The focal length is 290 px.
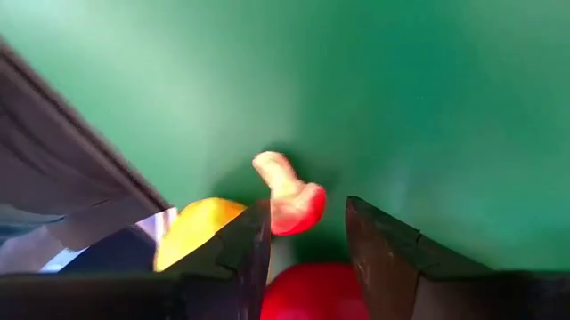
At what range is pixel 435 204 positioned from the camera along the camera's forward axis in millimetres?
111

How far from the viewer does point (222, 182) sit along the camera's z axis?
0.481 feet

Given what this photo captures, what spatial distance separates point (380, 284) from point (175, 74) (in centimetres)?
10.8

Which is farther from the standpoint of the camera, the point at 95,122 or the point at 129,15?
the point at 95,122

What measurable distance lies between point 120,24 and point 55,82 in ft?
0.20

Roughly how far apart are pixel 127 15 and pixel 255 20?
54 mm

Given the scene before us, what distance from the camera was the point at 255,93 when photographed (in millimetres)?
112

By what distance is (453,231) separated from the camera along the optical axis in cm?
11.6

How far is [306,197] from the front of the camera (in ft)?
0.35

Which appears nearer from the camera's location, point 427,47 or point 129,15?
point 427,47

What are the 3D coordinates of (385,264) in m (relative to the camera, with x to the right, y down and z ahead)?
(0.028, 0.029, 0.080)

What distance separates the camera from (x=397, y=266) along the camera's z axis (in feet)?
0.24

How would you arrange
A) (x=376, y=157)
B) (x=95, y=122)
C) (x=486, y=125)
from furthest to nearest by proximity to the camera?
(x=95, y=122) → (x=376, y=157) → (x=486, y=125)

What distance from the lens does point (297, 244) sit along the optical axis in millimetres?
154

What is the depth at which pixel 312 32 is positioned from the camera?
92 mm

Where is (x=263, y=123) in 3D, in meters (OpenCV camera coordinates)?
(-0.008, -0.015, 0.118)

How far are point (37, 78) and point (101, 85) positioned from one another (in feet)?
0.12

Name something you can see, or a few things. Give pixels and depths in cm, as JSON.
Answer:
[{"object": "loose red fruit", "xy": [311, 298], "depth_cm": 11.6}, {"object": "yellow fruit", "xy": [192, 233], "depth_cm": 11.8}]
